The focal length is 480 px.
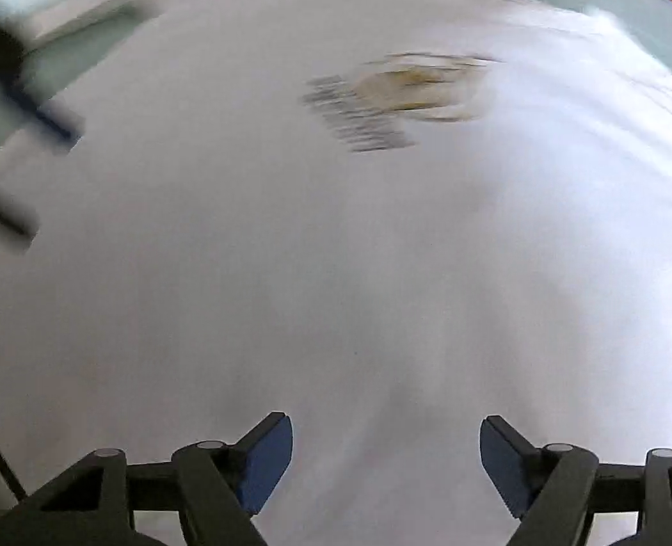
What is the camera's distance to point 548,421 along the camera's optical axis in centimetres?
16.6

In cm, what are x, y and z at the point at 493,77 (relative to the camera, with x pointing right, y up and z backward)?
(9.6, 12.6, -27.4)

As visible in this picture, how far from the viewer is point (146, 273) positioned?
0.20 metres

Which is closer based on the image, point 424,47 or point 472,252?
point 472,252

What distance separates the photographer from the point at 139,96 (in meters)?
0.28

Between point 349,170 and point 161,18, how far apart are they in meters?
0.24

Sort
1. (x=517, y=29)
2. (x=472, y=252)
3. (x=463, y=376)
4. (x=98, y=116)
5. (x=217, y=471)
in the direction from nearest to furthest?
1. (x=217, y=471)
2. (x=463, y=376)
3. (x=472, y=252)
4. (x=98, y=116)
5. (x=517, y=29)

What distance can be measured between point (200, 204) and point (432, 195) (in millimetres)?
110

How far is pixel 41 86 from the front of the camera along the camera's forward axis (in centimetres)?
29.9

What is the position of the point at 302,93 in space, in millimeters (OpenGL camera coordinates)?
(-21, 104, -265)

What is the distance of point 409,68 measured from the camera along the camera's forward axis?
0.28 meters

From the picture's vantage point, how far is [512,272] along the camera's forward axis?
0.20 meters

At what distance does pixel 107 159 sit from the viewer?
24.6cm

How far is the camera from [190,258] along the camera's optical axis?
0.21 metres

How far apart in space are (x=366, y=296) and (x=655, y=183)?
0.611ft

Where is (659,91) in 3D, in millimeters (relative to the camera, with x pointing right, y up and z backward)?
(237, 146, -283)

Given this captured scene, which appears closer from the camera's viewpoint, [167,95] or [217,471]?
[217,471]

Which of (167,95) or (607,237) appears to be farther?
(167,95)

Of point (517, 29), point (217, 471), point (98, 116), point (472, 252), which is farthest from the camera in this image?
point (517, 29)

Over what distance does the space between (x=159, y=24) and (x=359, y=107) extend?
0.664ft

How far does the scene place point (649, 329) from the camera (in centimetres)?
18.5

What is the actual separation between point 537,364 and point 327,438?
0.09 m

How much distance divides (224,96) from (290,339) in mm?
161
